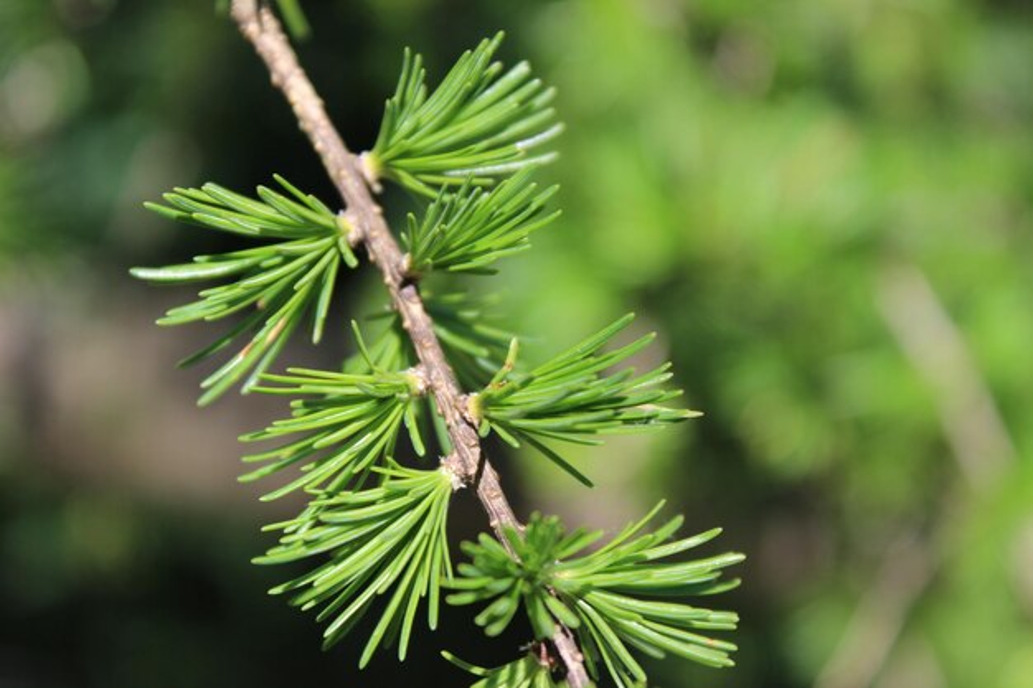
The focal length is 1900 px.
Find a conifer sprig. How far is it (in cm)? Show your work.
Position in the image: (254, 273)
Endpoints: (207, 403), (289, 183)
Apparent size = sqrt((289 - 207)**2 + (403 - 183)**2) = 235 px
True size ~ 3.5 cm
Depth = focal length * true size / apparent size = 1900 * 3.5 / 235 = 28.3 cm
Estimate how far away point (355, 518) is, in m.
0.27
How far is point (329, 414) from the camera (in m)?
0.27
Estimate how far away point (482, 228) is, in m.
0.28
